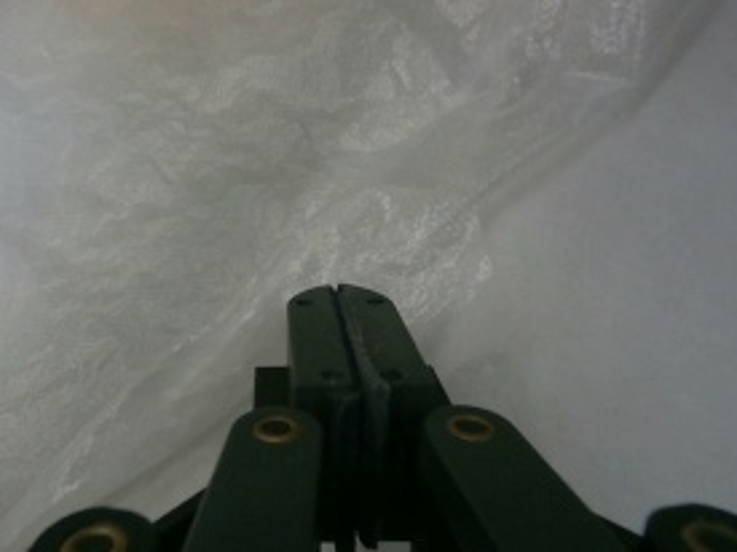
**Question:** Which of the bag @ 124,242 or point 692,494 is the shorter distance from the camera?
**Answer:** point 692,494

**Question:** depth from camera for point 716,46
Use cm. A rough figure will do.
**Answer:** 15

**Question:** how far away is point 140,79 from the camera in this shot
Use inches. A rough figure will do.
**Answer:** 6

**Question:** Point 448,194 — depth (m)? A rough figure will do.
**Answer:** 0.13

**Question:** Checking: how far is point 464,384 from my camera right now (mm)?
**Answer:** 114

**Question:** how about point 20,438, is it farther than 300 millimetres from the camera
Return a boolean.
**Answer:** false

